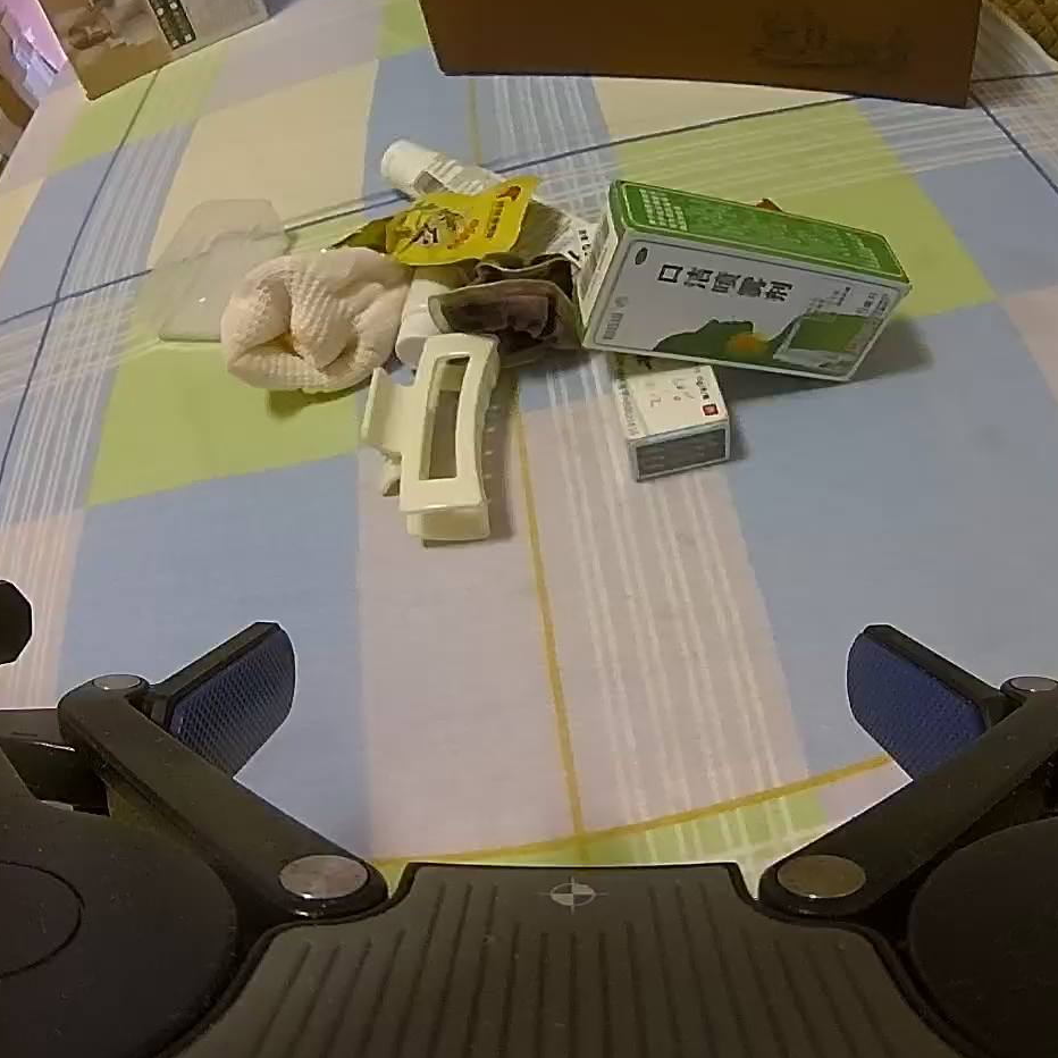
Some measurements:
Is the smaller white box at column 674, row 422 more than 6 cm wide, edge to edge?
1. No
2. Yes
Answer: 1
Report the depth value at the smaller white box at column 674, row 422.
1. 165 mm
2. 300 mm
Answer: 2
